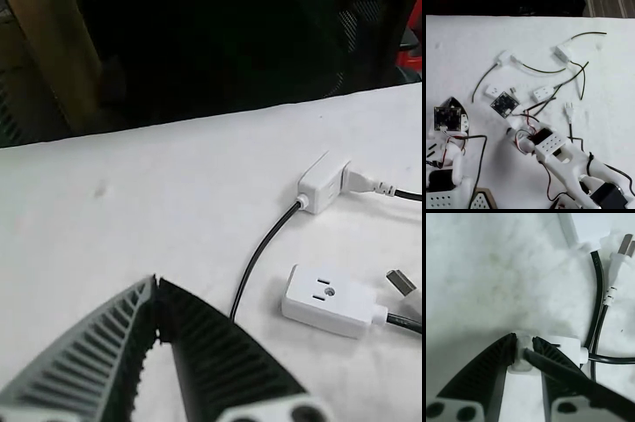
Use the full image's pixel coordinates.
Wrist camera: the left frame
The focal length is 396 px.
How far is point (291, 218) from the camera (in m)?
0.308
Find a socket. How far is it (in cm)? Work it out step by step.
Position in the image: (330, 300)
Edge pixels: (327, 331), (345, 275)
Size in the image = √((345 - 327)² + (331 - 275)²) = 59 px
Actual size ≈ 3.4 cm
Depth = focal length × actual size / size in the image = 396 × 3.4 / 59 = 22.8 cm
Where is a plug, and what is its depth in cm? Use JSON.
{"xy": [409, 285], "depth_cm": 22.8}
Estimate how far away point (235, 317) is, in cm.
25.3
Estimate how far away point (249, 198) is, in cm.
33.5
